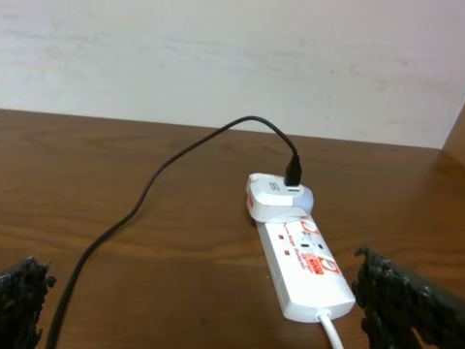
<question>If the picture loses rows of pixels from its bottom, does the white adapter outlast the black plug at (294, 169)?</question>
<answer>No</answer>
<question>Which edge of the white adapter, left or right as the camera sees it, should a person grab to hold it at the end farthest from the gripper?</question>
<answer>Right</answer>
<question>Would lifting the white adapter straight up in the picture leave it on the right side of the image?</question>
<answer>Yes</answer>
